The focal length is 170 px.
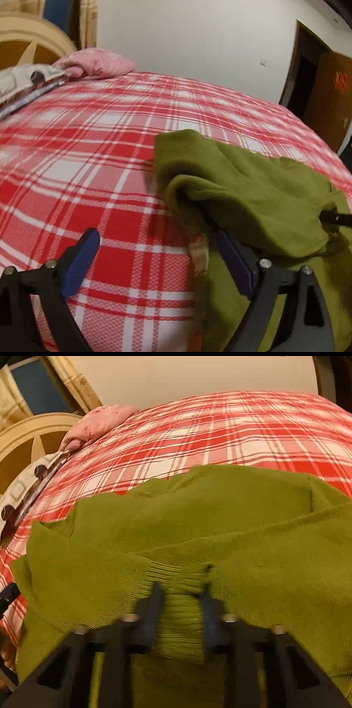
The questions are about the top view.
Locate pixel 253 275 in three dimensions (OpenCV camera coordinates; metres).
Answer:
(0.041, 0.049, 0.066)

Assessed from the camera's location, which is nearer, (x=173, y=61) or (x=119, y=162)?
(x=119, y=162)

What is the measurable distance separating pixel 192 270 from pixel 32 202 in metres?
0.178

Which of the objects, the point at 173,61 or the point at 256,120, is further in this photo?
the point at 173,61

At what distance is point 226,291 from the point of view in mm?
102

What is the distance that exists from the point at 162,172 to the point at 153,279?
0.320 ft

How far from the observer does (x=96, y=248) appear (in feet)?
0.329

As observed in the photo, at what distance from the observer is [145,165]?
0.217m

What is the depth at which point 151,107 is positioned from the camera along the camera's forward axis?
383 millimetres

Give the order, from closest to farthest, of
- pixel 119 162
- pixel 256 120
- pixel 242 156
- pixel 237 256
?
pixel 237 256, pixel 119 162, pixel 242 156, pixel 256 120

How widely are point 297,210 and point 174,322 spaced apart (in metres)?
0.218

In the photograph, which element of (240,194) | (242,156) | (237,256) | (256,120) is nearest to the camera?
(237,256)

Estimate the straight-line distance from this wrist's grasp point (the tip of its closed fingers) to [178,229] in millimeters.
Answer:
31

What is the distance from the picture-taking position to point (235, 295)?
0.327 feet

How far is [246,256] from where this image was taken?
8.2cm

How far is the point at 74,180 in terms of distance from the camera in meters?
0.171

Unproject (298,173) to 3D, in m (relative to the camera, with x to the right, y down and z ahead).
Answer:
(0.252, -0.008, 0.271)

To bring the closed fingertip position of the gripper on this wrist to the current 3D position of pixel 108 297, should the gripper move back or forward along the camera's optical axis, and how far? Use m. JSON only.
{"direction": "back", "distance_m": 0.037}

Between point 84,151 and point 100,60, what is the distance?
80.8cm

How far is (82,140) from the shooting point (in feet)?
0.774

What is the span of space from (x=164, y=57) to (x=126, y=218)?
189.7 centimetres

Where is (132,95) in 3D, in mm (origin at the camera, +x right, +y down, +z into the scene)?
(-127, -250, 456)

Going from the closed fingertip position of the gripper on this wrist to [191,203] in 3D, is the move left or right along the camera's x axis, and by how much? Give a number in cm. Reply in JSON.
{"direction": "right", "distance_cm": 2.9}

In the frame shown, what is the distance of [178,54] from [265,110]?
4.220ft

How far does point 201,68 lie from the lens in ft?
5.274

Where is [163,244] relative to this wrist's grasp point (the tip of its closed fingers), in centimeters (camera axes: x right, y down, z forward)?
(0.5, 1.9, 0.8)
